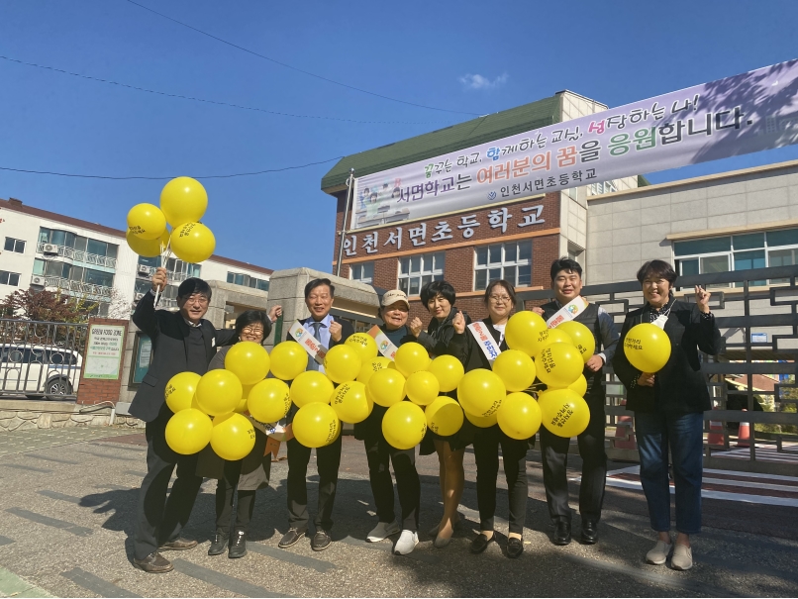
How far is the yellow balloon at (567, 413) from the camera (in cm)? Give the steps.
Endpoints: (541, 413), (589, 413)
True span ~ 25.9 cm
Span in pixels = 589 - 541 = 48 px
Focal length ~ 530 px
Depth = focal length * true span / span in pixels = 530 * 25.9 / 48 = 286.0 cm
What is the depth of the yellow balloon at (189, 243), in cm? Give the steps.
Endpoints: (169, 242), (215, 242)
True span ~ 30.0 cm
Span in pixels = 215 - 169 = 46 px
Depth = focal length * true span / span in pixels = 530 * 30.0 / 46 = 345.7 cm
